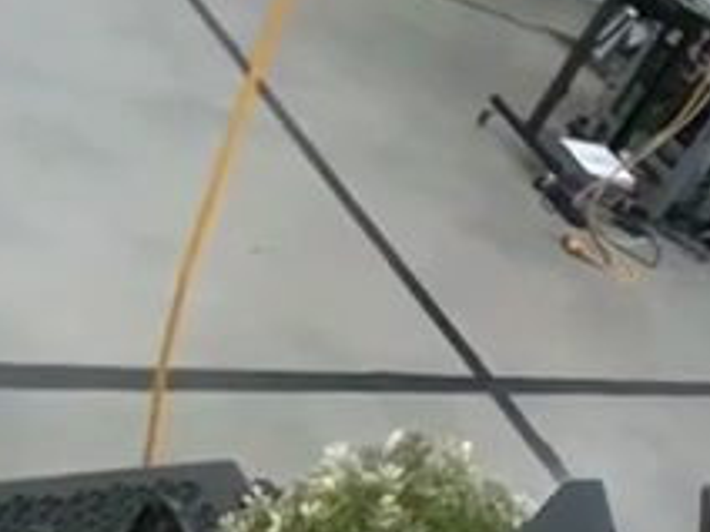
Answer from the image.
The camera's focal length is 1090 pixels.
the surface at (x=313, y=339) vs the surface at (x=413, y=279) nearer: the surface at (x=313, y=339)
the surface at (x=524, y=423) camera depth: 2.9 m
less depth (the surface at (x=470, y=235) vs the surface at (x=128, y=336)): the surface at (x=128, y=336)
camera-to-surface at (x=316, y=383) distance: 2.6 m
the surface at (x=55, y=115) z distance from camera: 3.1 m
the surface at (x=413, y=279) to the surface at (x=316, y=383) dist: 0.7 m
